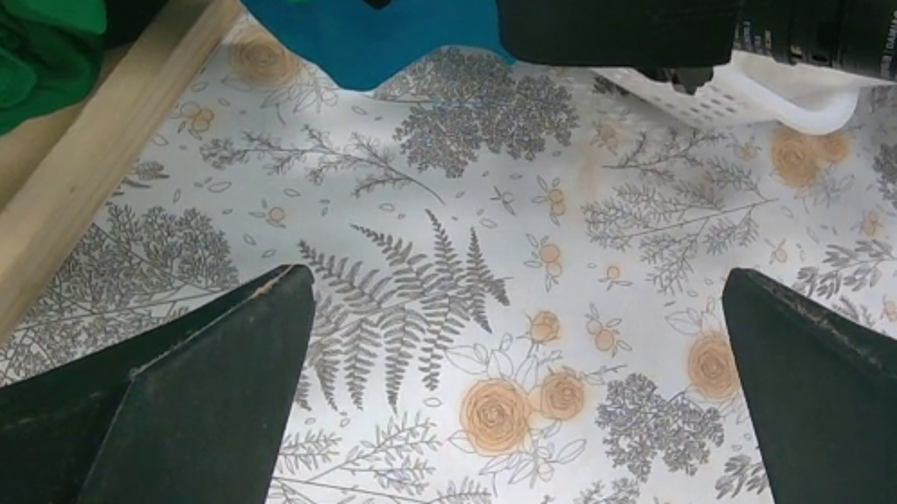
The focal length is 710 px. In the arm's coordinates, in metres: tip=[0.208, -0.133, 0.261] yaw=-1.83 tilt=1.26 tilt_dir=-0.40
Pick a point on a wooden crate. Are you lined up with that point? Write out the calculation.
Wooden crate: at (36, 184)
Going straight down, the gripper lands at: (340, 384)
Error right in the image ≈ -0.140 m
Error up in the image ≈ 0.071 m
Image right, in the arm's axes = (cos(yaw), sin(yaw)) = (cos(-1.83), sin(-1.83)) = (-0.256, -0.967)
Image up, in the arm's axes = (-sin(yaw), cos(yaw)) = (0.967, -0.256)
Move = error right · image right + error up · image up = -0.140 · (-0.256, -0.967) + 0.071 · (0.967, -0.256) = (0.104, 0.117) m
New position = tip + move = (0.208, -0.133) + (0.104, 0.117) = (0.312, -0.016) m
Length of the move = √(0.104² + 0.117²) = 0.157 m
Lined up (within 0.02 m)? 0.157 ≥ 0.02, so no
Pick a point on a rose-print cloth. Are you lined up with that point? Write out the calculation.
Rose-print cloth: at (521, 443)
Going straight down, the gripper lands at: (340, 384)
Error right in the image ≈ 0.099 m
Error up in the image ≈ -0.027 m
Image right, in the arm's axes = (cos(yaw), sin(yaw)) = (cos(-1.83), sin(-1.83)) = (-0.256, -0.967)
Image up, in the arm's axes = (-sin(yaw), cos(yaw)) = (0.967, -0.256)
Move = error right · image right + error up · image up = 0.099 · (-0.256, -0.967) + (-0.027) · (0.967, -0.256) = (-0.051, -0.089) m
New position = tip + move = (0.208, -0.133) + (-0.051, -0.089) = (0.157, -0.222) m
Length of the move = √((-0.051)² + (-0.089)²) = 0.103 m
Lined up (within 0.02 m)? 0.103 ≥ 0.02, so no
